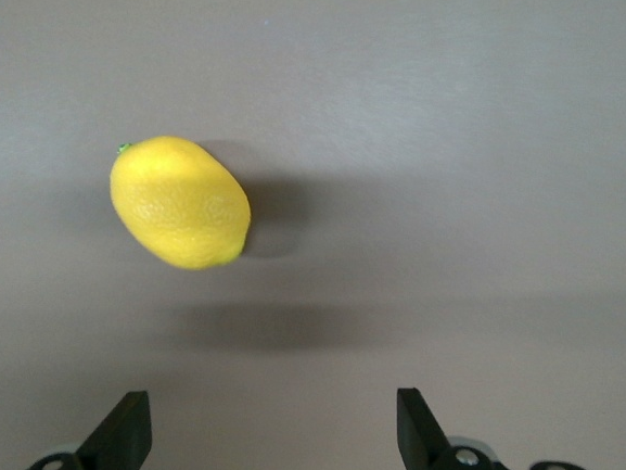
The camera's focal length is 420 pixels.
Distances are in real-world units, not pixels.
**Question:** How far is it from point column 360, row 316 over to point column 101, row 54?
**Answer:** About 0.205 m.

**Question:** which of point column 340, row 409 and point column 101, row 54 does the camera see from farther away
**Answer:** Point column 340, row 409.

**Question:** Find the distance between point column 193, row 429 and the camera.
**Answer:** About 0.264 m.

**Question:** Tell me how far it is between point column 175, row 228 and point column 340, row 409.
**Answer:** About 0.152 m.

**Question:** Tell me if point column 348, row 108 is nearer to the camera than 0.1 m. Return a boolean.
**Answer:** False

